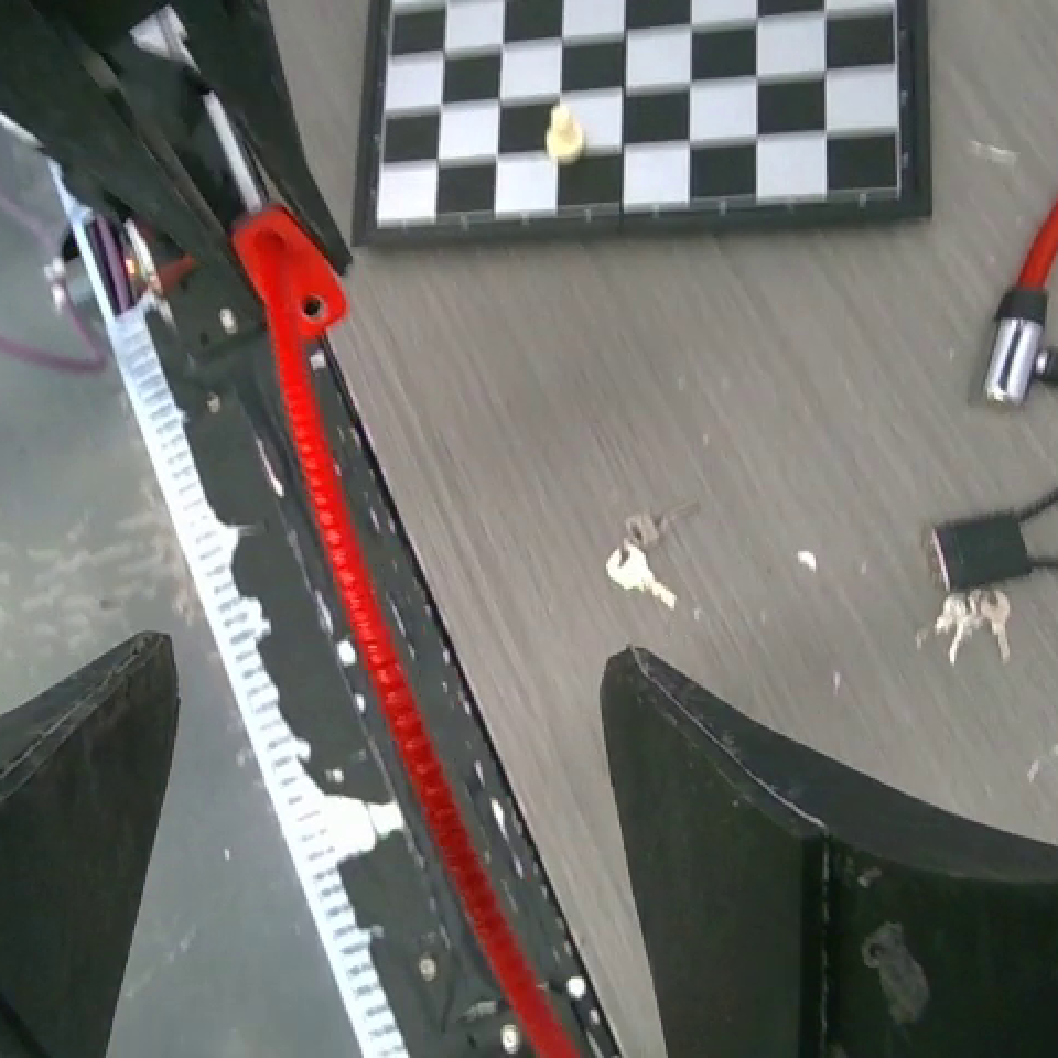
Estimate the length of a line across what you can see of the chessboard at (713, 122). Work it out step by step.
Real size ≈ 31.1 cm
Edge pixels: (364, 122), (926, 122)
Size in the image = 926 - 364 = 562 px
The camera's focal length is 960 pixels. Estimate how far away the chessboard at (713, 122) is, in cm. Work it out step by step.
Depth = focal length * real size / size in the image = 960 * 31.1 / 562 = 53.1 cm
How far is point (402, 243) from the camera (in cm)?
56.4
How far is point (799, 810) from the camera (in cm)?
7.7
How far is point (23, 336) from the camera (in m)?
0.64
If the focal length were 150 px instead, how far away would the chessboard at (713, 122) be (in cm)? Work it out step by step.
Depth = focal length * real size / size in the image = 150 * 31.1 / 562 = 8.3 cm
